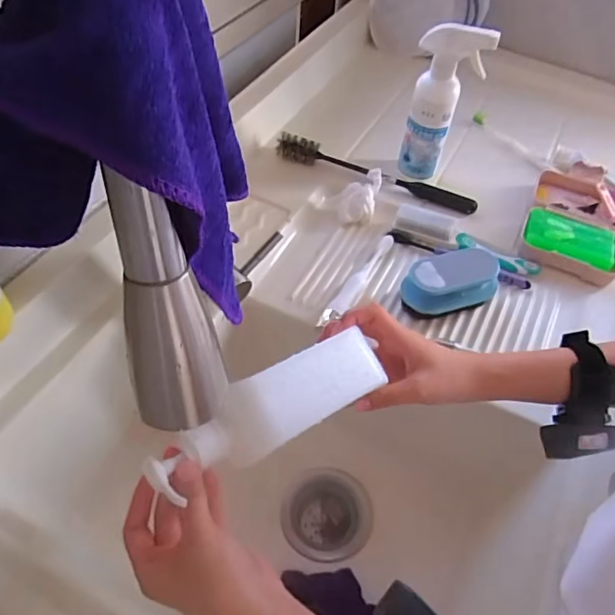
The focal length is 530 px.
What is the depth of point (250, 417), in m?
0.373
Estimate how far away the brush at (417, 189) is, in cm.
71.8
